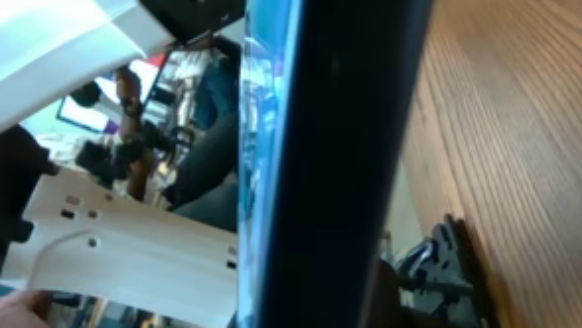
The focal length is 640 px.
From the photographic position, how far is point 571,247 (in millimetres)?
478

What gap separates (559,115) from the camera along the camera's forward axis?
54.0 centimetres

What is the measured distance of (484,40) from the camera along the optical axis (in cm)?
70.1

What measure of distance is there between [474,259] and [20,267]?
375 millimetres

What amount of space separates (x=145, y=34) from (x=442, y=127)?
1.664ft

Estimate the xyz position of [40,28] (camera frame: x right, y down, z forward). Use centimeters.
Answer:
(-10.9, -5.9, 27.7)

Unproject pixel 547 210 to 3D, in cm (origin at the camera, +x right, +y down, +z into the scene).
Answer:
(20.7, 3.7, 51.3)

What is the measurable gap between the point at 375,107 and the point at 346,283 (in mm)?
17

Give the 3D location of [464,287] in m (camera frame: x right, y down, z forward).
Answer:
(0.146, 0.102, 0.545)

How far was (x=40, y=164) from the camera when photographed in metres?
0.390

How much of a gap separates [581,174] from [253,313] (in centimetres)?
48.9

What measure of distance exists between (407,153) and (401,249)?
0.130 meters

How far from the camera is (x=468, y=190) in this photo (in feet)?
2.060

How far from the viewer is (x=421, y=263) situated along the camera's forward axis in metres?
0.620

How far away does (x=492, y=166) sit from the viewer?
606mm

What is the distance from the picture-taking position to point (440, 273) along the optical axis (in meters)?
0.584

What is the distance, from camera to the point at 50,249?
1.242 feet
